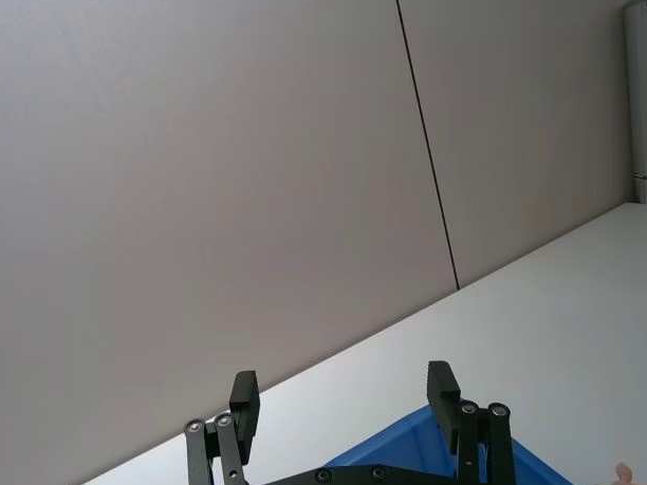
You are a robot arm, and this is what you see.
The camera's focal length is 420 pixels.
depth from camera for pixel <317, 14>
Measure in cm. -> 51.8 centimeters
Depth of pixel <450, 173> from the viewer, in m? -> 0.635 meters
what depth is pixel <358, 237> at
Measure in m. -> 0.591 meters
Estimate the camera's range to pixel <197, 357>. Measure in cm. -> 52.8 centimeters
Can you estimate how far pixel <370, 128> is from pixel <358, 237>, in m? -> 0.151 meters
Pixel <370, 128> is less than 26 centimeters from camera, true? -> No
